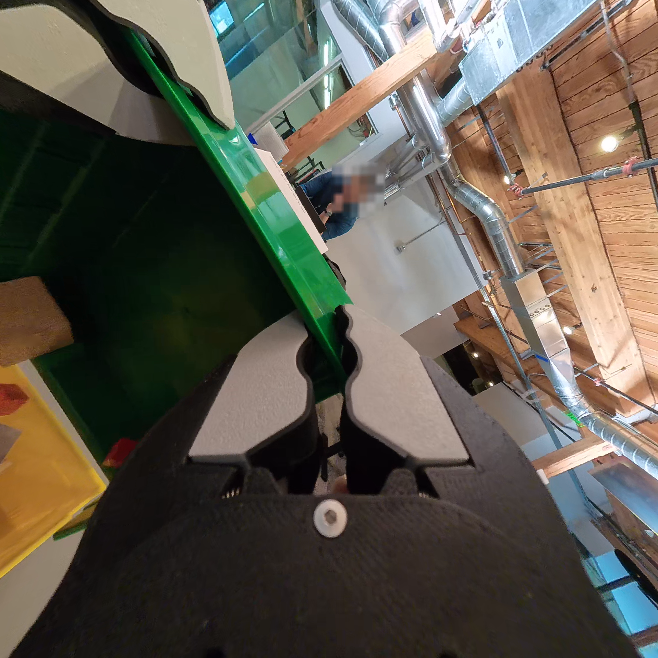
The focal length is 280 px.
the point at x=609, y=354 distance to camera	3173 mm
the point at x=303, y=216 distance to camera	713 mm
the point at x=207, y=125 distance to camera	119 mm
the point at x=168, y=369 distance to camera	254 mm
